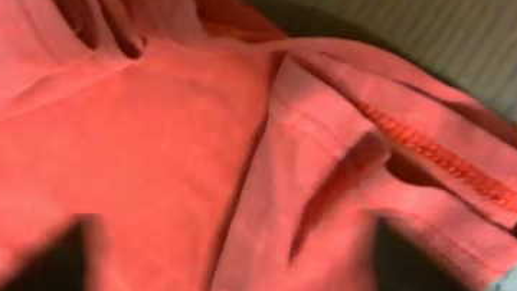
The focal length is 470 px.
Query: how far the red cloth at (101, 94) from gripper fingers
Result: 11.7 cm
